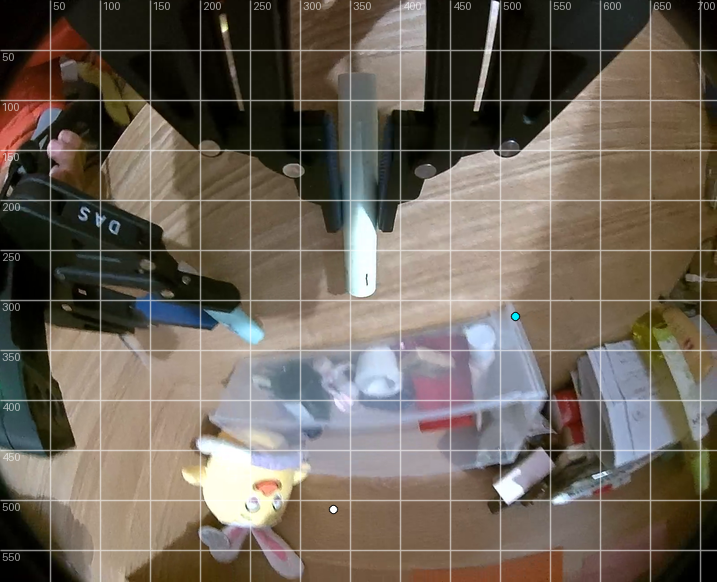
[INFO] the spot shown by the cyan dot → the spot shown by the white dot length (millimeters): 401
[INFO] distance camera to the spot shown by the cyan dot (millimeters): 172
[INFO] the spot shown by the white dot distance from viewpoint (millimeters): 339
